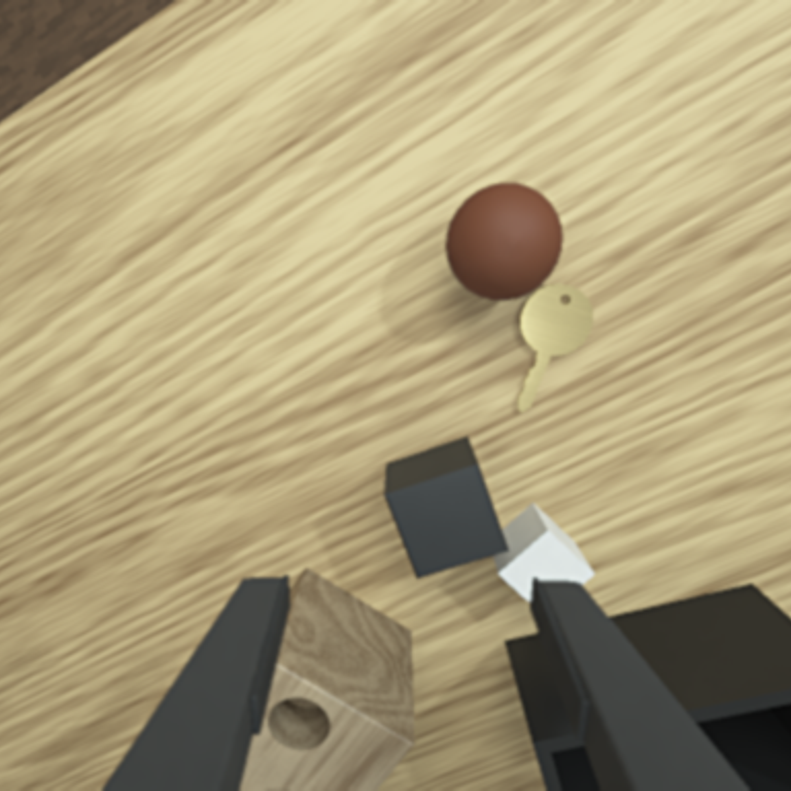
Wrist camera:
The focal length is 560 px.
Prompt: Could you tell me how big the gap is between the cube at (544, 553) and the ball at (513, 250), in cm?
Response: 8.8

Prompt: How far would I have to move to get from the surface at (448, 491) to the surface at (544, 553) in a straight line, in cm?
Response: 4.9

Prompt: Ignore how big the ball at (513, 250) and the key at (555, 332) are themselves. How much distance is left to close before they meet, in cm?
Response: 1.0

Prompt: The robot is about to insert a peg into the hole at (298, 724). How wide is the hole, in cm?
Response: 2.2

